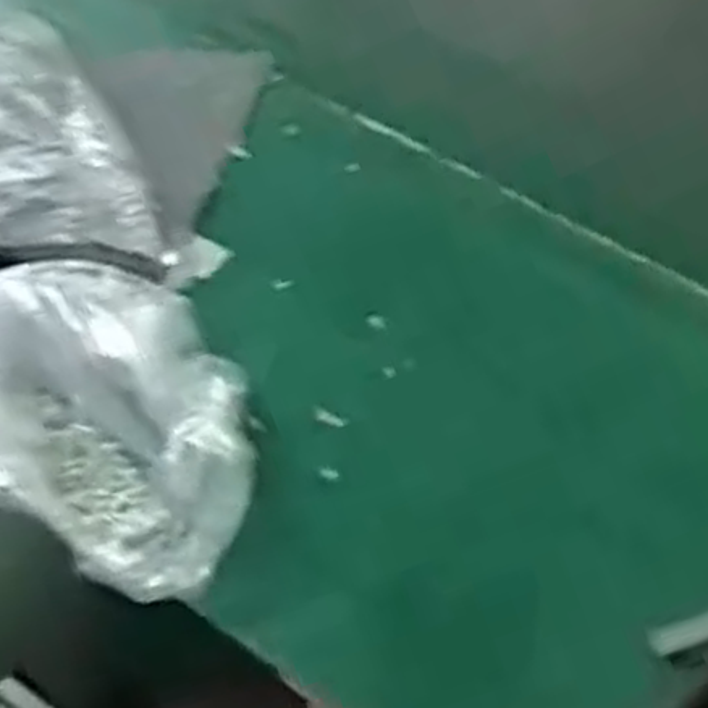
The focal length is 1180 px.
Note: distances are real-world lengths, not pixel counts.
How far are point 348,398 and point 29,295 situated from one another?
6.05 inches

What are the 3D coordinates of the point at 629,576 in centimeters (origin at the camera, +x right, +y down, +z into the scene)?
(12.2, 9.9, 51.8)

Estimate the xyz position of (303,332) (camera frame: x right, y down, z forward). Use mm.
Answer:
(-25, -11, 620)

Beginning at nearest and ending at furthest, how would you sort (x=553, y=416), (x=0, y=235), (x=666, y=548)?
(x=666, y=548) → (x=553, y=416) → (x=0, y=235)

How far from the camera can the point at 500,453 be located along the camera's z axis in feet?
1.871

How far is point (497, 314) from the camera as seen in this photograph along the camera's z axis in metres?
0.613

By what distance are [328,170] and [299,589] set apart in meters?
0.265

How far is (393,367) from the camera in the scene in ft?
1.970

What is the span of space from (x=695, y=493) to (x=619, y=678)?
4.02 inches

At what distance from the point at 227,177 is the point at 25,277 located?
0.174 metres

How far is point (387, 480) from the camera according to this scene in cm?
56.7

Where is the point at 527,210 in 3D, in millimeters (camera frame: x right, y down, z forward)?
(96, -79, 645)

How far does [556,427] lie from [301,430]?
0.407 ft

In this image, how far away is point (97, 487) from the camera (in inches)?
22.29

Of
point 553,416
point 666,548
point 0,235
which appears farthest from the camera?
point 0,235

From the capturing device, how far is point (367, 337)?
0.614 metres

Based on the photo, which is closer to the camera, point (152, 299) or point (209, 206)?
point (152, 299)

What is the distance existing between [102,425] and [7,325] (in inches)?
2.46

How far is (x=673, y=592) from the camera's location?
0.511 metres

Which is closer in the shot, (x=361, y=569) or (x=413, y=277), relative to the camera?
(x=361, y=569)

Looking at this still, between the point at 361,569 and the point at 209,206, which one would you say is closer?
the point at 361,569

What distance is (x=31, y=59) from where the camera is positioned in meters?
0.756

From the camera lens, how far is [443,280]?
2.062 ft
